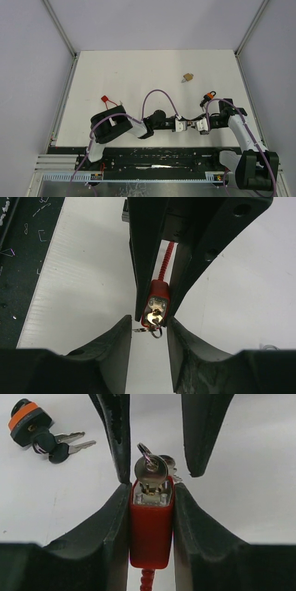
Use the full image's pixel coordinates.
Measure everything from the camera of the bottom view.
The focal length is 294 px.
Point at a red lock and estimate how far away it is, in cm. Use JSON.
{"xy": [151, 526], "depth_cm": 11.7}
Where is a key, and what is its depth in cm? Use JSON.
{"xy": [151, 468], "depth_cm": 12.7}
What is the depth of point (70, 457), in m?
0.30
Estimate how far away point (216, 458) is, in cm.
23.3
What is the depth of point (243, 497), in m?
0.21
